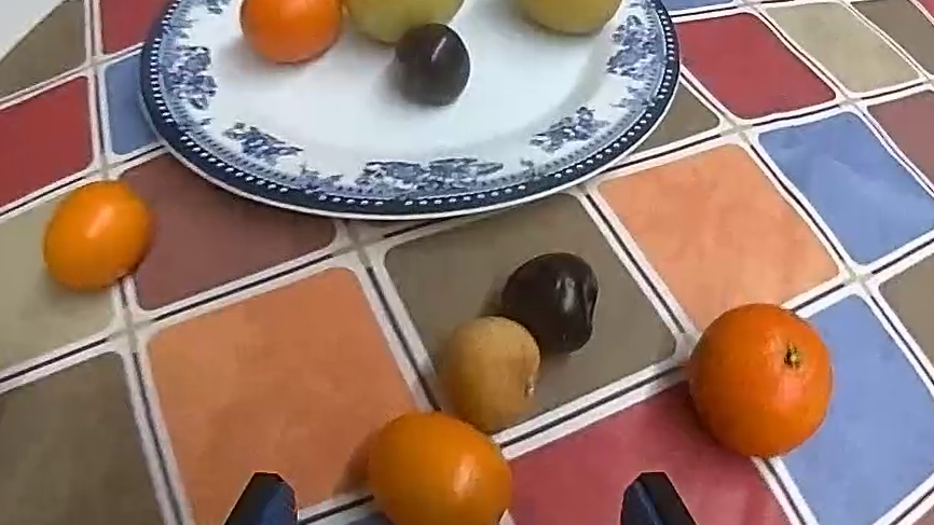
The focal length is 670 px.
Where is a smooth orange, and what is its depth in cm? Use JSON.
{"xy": [434, 471], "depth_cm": 14.3}
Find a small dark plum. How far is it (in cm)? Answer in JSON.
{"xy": [434, 63], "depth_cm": 21.9}
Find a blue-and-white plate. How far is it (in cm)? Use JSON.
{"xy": [319, 136], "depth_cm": 22.3}
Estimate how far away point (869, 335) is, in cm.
19.2
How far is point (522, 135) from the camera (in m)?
0.22
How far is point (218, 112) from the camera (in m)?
0.22
